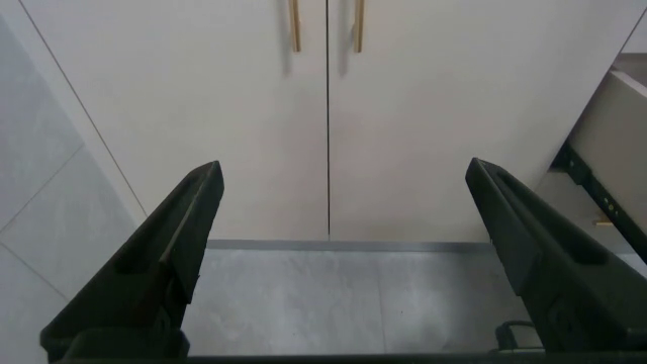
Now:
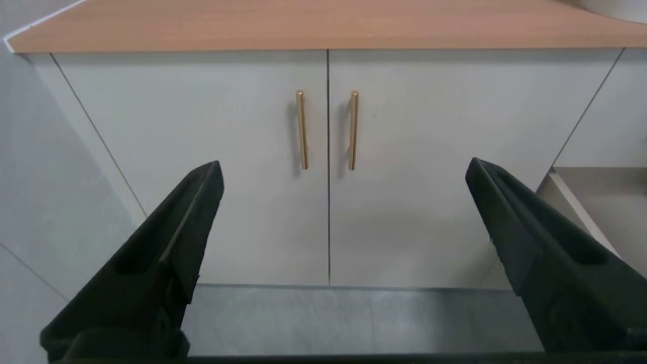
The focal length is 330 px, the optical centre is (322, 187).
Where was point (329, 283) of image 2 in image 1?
[328, 238]
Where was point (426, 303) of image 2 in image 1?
[440, 262]
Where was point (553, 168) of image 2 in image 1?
[614, 60]
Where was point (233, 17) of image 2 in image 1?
out of view
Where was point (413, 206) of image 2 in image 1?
[434, 120]
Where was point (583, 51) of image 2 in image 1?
out of view
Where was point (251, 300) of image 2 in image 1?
[237, 263]
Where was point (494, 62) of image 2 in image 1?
out of view
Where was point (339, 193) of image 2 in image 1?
[340, 99]
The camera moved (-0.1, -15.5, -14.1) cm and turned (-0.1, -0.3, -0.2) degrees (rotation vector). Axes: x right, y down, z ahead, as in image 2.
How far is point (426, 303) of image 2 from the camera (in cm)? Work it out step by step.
In image 1: (440, 262)
Lens distortion: small
With the camera's turn undone = (440, 262) rotated by (0.1, 0.3, 0.2) degrees = (442, 262)
Shift in y = 262 - 303 = -41 px
Pixels from centre = 262 - 187 = 75 px
Depth = (focal length × move down - pixels from centre × move ahead) / shift = (330 × (-15.5) - 75 × (-14.1)) / (-41) = (-5115 - (-1057.5)) / (-41) = -4057.5 / (-41) = 99.0 cm
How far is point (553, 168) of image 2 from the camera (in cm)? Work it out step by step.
In image 1: (614, 60)
Lens distortion: small
With the camera's turn undone = (614, 60) rotated by (0.1, 0.3, 0.2) degrees = (618, 60)
Shift in y = 60 - 168 = -108 px
Pixels from centre = 60 - 187 = -127 px
Depth = (focal length × move down - pixels from centre × move ahead) / shift = (330 × (-15.5) - (-127) × (-14.1)) / (-108) = (-5115 - 1790.7) / (-108) = -6905.7 / (-108) = 63.9 cm
